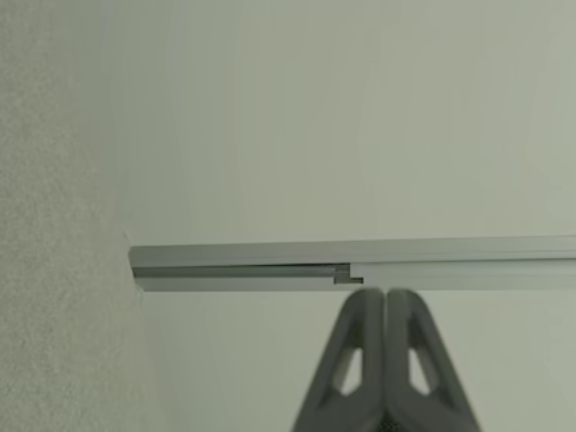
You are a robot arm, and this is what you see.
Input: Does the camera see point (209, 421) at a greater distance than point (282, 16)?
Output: yes
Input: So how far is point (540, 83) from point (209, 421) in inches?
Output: 23.2
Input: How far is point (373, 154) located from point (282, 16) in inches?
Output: 6.4
